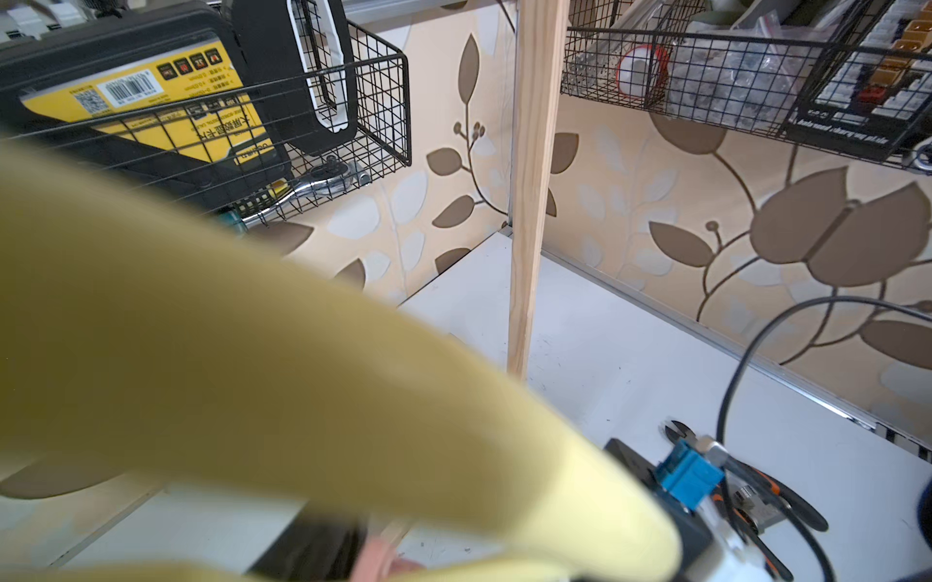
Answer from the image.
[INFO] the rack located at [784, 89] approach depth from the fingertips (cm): 24.3
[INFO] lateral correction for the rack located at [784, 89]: right
